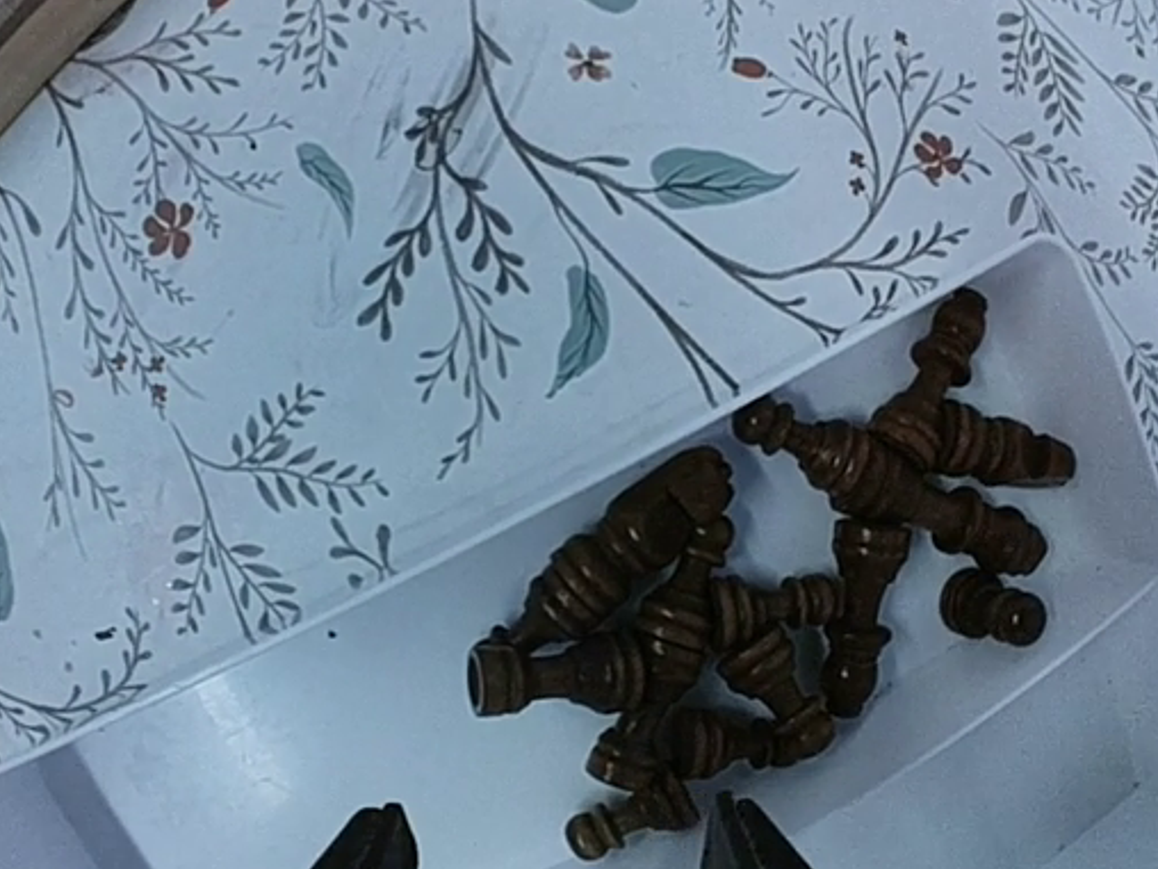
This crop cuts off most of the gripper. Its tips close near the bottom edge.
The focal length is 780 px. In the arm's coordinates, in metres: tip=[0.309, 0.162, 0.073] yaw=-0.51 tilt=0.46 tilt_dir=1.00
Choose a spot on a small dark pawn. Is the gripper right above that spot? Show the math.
Small dark pawn: pixel (979, 605)
Going straight down, the gripper lands at: (544, 696)
Error right in the picture ≈ 0.096 m
Error up in the picture ≈ 0.015 m
Picture right, in the arm's axes = (cos(yaw), sin(yaw)) = (cos(-0.51), sin(-0.51)) = (0.873, -0.488)
Picture up, in the arm's axes = (-sin(yaw), cos(yaw)) = (0.488, 0.873)
Move = error right * picture right + error up * picture up = 0.096 * (0.873, -0.488) + 0.015 * (0.488, 0.873) = (0.091, -0.034) m
New position = tip + move = (0.309, 0.162) + (0.091, -0.034) = (0.400, 0.128) m
Distance to move = sqrt(0.091^2 + (-0.034)^2) = 0.097 m
Lined up (within 0.02 m)? 0.097 >= 0.02, so no
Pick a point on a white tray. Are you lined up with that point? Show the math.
White tray: pixel (1013, 817)
Going straight down, the gripper lands at: (544, 696)
Error right in the picture ≈ 0.122 m
Error up in the picture ≈ -0.049 m
Picture right, in the arm's axes = (cos(yaw), sin(yaw)) = (cos(-0.51), sin(-0.51)) = (0.873, -0.488)
Picture up, in the arm's axes = (-sin(yaw), cos(yaw)) = (0.488, 0.873)
Move = error right * picture right + error up * picture up = 0.122 * (0.873, -0.488) + (-0.049) * (0.488, 0.873) = (0.083, -0.102) m
New position = tip + move = (0.309, 0.162) + (0.083, -0.102) = (0.392, 0.060) m
Distance to move = sqrt(0.083^2 + (-0.102)^2) = 0.132 m
Lined up (within 0.02 m)? 0.132 >= 0.02, so no
